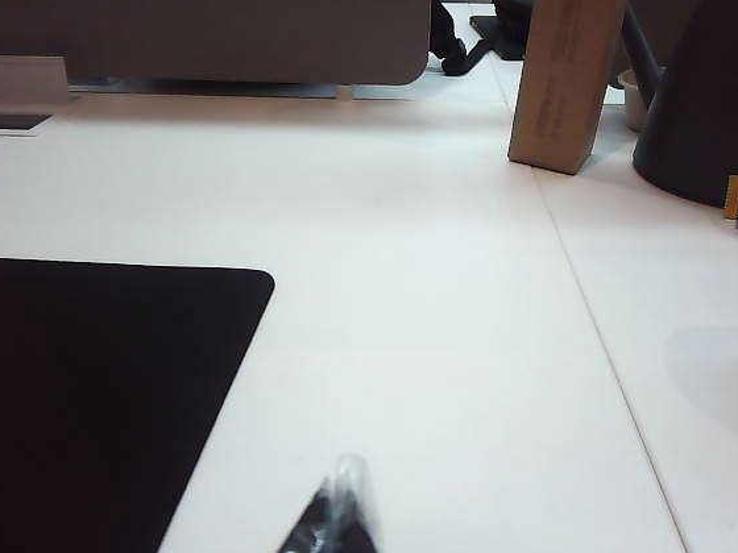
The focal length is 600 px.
> Order the point at (x=228, y=323) and the cardboard box near (x=568, y=59) by distance to the camera: which is closest?
The point at (x=228, y=323).
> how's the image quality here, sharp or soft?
It's a bit soft and grainy, with the gripper tip at the bottom edge blurred.
> So how far away from us is the point at (x=734, y=547) in this picture?
239 mm.
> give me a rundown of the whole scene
A white tabletop fills most of the view, with a black mat with a rounded corner at the lower left and a seam running down the right side. Toward the back there's a wide grey panel on the left, an upright brown cardboard box, and a large dark object at the right edge. The gripper tip pokes in at the bottom.
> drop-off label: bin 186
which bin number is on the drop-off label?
Bin 186
> Estimate the camera's range to the point at (x=696, y=337).
351 mm.
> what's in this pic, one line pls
A white table with a black mat, a standing brown cardboard box, a grey panel and some dark objects near the back.
